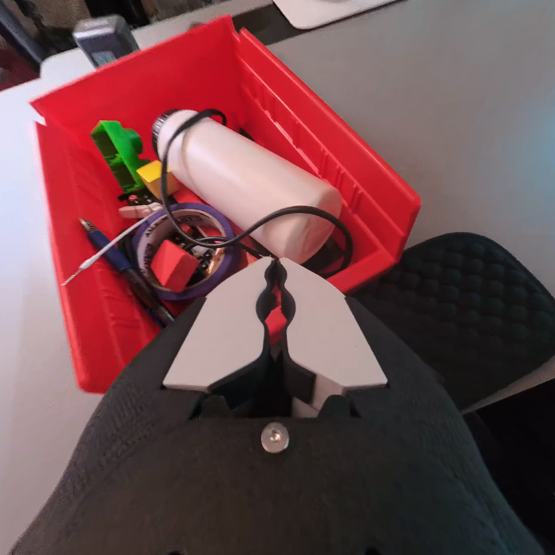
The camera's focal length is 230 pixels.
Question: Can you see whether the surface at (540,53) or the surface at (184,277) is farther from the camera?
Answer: surface at (540,53)

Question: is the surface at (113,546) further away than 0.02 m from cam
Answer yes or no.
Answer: Yes

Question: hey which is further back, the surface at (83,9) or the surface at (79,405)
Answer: surface at (83,9)

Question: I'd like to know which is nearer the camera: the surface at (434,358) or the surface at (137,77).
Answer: surface at (434,358)

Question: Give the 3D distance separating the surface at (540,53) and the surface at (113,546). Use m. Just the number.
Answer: 0.591

